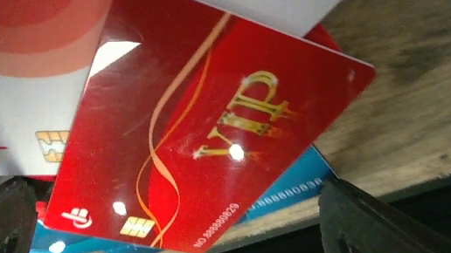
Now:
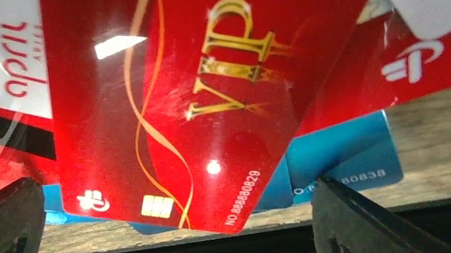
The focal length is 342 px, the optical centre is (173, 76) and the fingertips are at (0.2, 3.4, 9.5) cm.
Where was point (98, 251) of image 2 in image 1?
out of view
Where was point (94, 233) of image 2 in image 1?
out of view
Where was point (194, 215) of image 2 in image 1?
[168, 237]
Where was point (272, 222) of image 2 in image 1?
[240, 235]
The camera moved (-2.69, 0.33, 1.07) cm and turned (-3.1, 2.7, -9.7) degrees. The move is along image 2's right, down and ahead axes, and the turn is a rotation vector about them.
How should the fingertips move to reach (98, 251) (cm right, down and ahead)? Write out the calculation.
Same point in image 1: out of view, so can't triangulate
Estimated depth ≈ 13.8 cm
Right of the camera = (x - centre x) × depth / focal length = (98 - 173) × 13.8 / 342 = -3.0 cm
Down from the camera = (y - centre y) × depth / focal length = (251 - 76) × 13.8 / 342 = 7.1 cm
From the fingertips = (right, down, depth) - fingertips = (-3.0, 7.1, 13.8) - (0.2, 3.4, 9.5) = (-3.2, 3.7, 4.3) cm
Between the fingers? no
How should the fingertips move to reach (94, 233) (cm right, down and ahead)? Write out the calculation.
Same point in image 1: out of view, so can't triangulate
Estimated depth ≈ 12.6 cm
Right of the camera = (x - centre x) × depth / focal length = (94 - 173) × 12.6 / 342 = -2.9 cm
Down from the camera = (y - centre y) × depth / focal length = (233 - 76) × 12.6 / 342 = 5.8 cm
From the fingertips = (right, down, depth) - fingertips = (-2.9, 5.8, 12.6) - (0.2, 3.4, 9.5) = (-3.1, 2.4, 3.1) cm
Between the fingers? no
